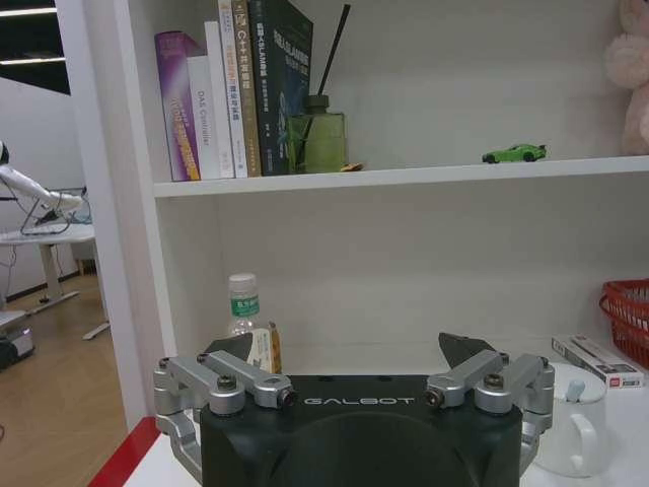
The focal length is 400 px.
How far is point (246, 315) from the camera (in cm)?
58.4
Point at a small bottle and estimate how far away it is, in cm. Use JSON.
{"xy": [316, 132], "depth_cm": 61.6}
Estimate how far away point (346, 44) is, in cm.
70.0
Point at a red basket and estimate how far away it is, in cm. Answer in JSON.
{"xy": [625, 299], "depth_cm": 66.0}
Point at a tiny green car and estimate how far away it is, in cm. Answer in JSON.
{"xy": [528, 152], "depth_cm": 53.3}
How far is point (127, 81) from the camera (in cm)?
50.4
